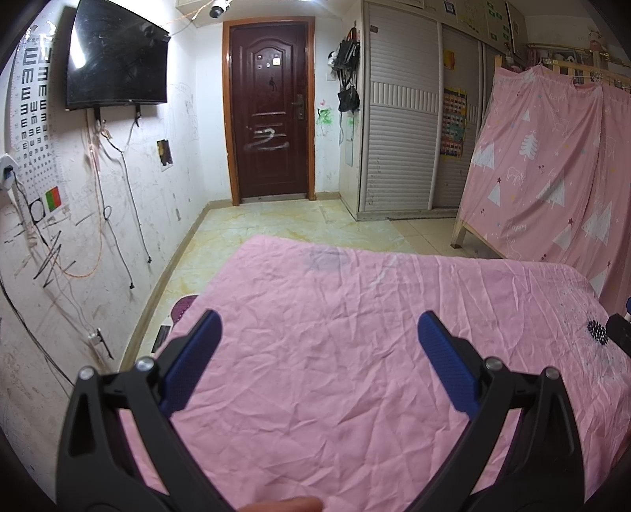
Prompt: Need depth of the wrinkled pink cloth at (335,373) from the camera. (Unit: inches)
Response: ~6.5 in.

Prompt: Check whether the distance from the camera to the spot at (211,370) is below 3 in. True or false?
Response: False.

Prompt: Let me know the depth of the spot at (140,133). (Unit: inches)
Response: ~40.0 in.

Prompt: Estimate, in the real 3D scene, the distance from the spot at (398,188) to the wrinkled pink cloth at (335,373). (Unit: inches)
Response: ~84.2 in.

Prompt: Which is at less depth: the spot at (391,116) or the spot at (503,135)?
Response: The spot at (503,135).

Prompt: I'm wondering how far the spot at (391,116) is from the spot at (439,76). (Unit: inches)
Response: ~26.2 in.

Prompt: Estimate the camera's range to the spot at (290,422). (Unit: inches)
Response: ~5.1 in.

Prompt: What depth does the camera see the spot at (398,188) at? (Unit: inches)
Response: ~81.9 in.

